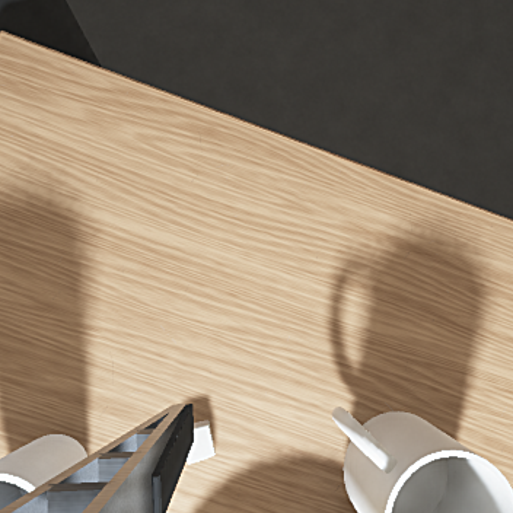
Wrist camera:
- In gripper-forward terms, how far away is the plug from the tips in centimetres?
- 24.7 cm
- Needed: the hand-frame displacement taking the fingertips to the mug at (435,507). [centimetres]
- 8.1 cm right / 17.6 cm down / 27.1 cm forward
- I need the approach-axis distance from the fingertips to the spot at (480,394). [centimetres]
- 29.3 cm
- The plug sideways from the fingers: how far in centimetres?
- 8.0 cm left
